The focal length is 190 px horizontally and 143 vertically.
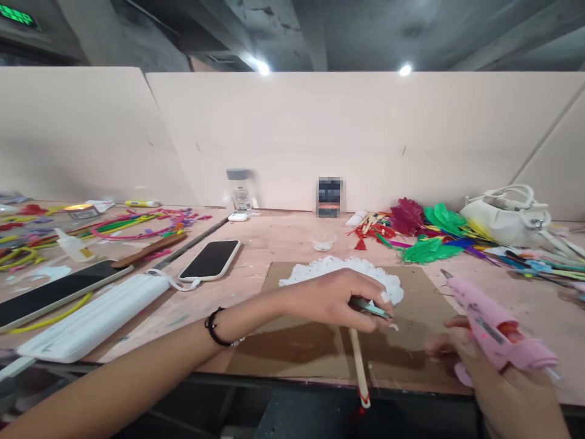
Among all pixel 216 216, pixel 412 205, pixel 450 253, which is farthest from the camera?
pixel 216 216

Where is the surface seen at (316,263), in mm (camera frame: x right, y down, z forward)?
(53, 124, 412)

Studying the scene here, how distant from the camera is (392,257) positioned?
41.9cm

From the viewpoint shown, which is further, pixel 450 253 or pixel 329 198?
pixel 329 198

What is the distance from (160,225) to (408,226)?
28.69 inches

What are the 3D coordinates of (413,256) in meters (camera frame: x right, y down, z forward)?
(0.280, 0.112, 0.408)

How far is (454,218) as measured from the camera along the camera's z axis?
1.655ft

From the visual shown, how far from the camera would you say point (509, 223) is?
399 millimetres

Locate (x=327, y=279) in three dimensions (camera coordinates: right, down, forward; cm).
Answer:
(4.1, 9.0, 21.6)

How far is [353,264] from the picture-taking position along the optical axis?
388 mm

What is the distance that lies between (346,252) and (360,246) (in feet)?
0.168

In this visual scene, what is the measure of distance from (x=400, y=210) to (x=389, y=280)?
0.359 meters

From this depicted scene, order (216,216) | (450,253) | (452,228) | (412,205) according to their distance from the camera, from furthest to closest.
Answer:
(216,216)
(412,205)
(452,228)
(450,253)

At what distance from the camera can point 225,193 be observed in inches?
28.51

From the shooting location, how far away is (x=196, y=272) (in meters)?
0.406

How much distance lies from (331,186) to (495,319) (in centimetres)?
55.9

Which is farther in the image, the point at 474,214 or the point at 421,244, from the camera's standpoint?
the point at 474,214

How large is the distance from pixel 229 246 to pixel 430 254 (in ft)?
1.561

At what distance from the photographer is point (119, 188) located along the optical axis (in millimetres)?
851

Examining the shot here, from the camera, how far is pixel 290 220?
65.4cm

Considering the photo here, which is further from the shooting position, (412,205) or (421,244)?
(412,205)

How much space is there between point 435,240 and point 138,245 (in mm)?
744

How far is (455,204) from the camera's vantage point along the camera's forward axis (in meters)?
0.591
